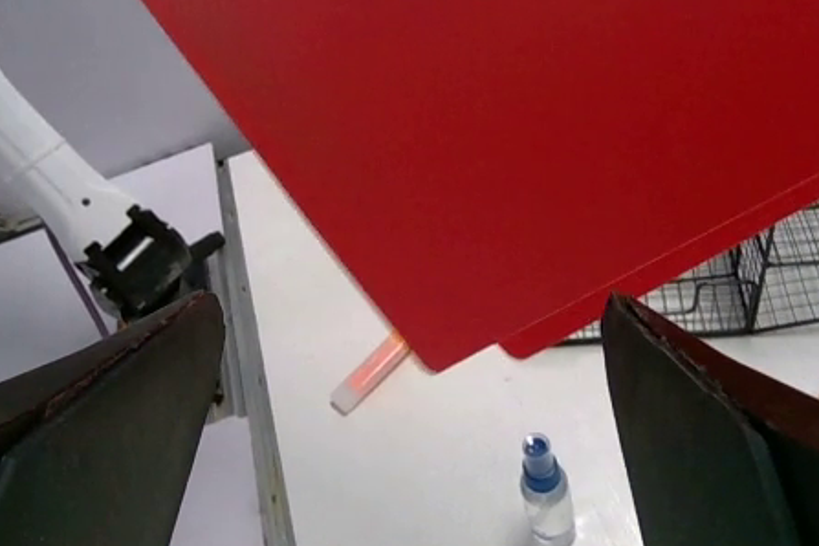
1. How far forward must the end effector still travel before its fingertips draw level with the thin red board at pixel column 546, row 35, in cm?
approximately 7.0 cm
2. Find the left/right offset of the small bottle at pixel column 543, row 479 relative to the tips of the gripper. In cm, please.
right by 6.7 cm
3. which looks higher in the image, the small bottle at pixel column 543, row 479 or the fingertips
the fingertips
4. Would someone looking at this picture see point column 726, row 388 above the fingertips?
no
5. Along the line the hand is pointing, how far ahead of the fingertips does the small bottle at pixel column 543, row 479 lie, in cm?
approximately 7.8 cm
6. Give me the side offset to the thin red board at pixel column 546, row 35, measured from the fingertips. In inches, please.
right by 1.2 in
